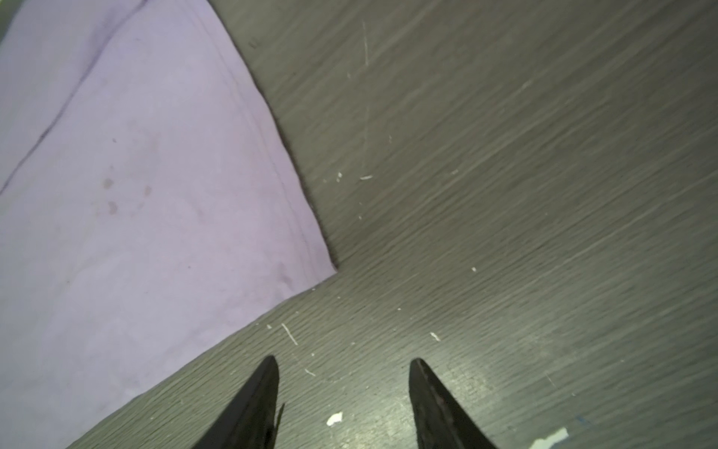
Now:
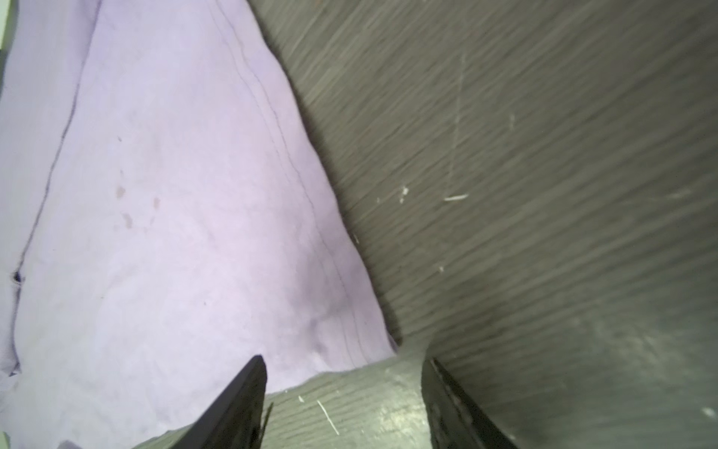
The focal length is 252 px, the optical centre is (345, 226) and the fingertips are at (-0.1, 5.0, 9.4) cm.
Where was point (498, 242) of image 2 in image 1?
[387, 199]
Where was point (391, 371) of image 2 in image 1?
[332, 288]
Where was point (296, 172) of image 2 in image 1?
[272, 164]
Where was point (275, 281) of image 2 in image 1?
[253, 239]
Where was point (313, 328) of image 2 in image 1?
[281, 267]
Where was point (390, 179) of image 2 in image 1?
[331, 168]
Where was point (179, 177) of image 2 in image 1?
[173, 170]
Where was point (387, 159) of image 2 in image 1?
[329, 157]
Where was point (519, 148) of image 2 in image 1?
[394, 152]
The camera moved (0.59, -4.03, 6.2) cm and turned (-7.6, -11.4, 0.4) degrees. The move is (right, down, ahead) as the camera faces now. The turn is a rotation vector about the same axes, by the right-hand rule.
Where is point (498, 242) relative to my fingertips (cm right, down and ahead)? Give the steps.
In image 1: (387, 199)
Lens distortion: small
Corrected for the turn = (387, 199) rotated by (7.6, 11.4, -0.4) degrees = (443, 161)
Disparity in y = 161 - 242 = -81 px
Pixels from centre = 161 - 226 = -65 px
Depth = (focal length × move down - pixels from centre × move ahead) / disparity = (252 × (-4.03) - (-65) × 6.2) / (-81) = (-1015.56 - (-403)) / (-81) = -612.56 / (-81) = 7.6 cm
Right of the camera = (x - centre x) × depth / focal length = (498 - 345) × 7.6 / 252 = 4.6 cm
Down from the camera = (y - centre y) × depth / focal length = (242 - 226) × 7.6 / 252 = 0.5 cm
Offset = (right, down, depth) - fingertips = (4.6, 0.5, 7.6) - (-0.1, 5.0, 9.4) = (4.7, -4.5, -1.8) cm
Would closing now pinch that exact spot? no
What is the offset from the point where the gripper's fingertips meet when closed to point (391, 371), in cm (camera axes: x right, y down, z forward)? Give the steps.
In image 1: (332, 288)
Lens distortion: small
Corrected for the turn = (332, 288) rotated by (7.6, 11.4, -0.4) degrees = (383, 254)
Disparity in y = 254 - 371 = -117 px
Pixels from centre = 254 - 226 = 28 px
Depth = (focal length × move down - pixels from centre × move ahead) / disparity = (252 × (-4.03) - 28 × 6.2) / (-117) = (-1015.56 - 173.6) / (-117) = -1189.16 / (-117) = 10.2 cm
Right of the camera ≈ 1.9 cm
Down from the camera ≈ 5.5 cm
Offset = (right, down, depth) - fingertips = (1.9, 5.5, 10.2) - (-0.1, 5.0, 9.4) = (2.0, 0.5, 0.8) cm
Would closing now pinch that exact spot? maybe
